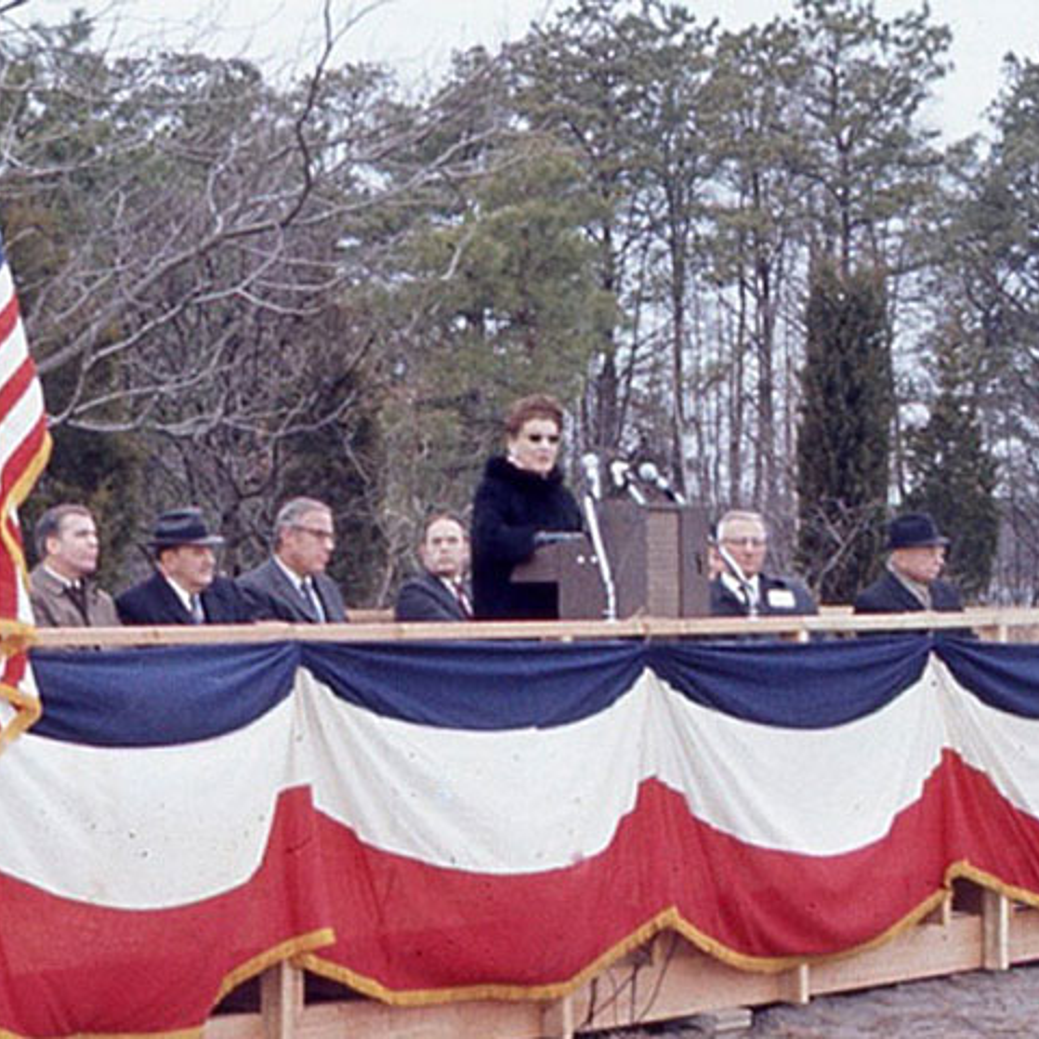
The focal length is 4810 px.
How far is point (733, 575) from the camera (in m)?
21.81
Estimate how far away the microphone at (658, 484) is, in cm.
1909.4
